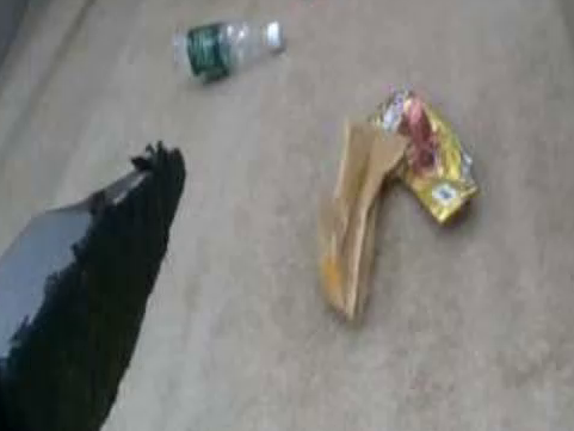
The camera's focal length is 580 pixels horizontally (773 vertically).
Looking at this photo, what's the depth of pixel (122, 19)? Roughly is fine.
126 centimeters.
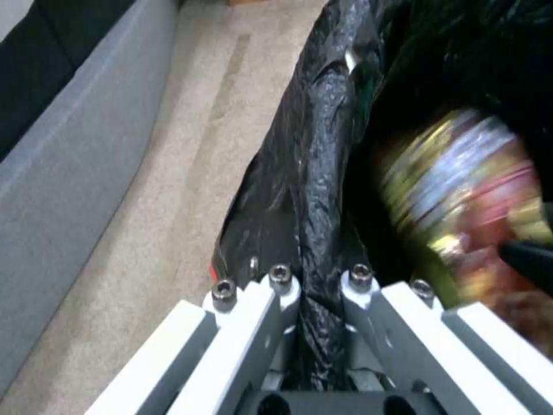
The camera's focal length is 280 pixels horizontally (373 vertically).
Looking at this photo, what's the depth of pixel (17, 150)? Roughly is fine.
40 centimeters.
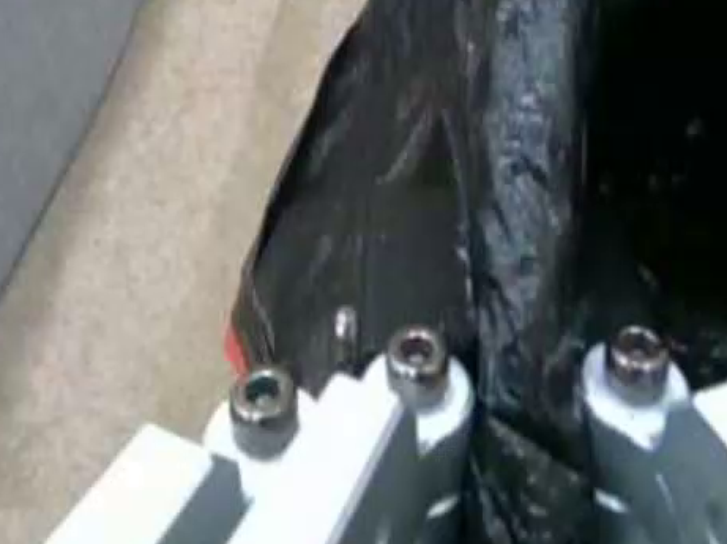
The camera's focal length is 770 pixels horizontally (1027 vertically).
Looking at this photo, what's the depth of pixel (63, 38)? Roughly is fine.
56 centimeters.
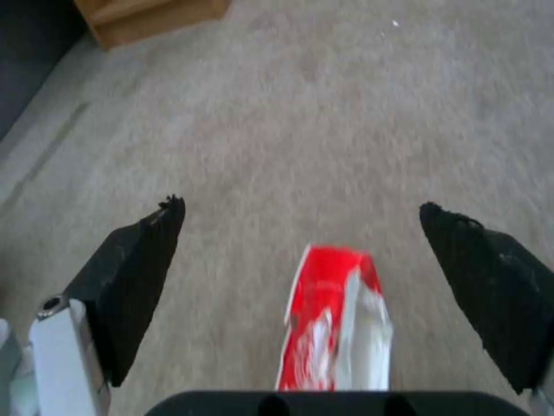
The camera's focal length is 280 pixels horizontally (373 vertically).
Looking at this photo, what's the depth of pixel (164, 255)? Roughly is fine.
11 centimeters.
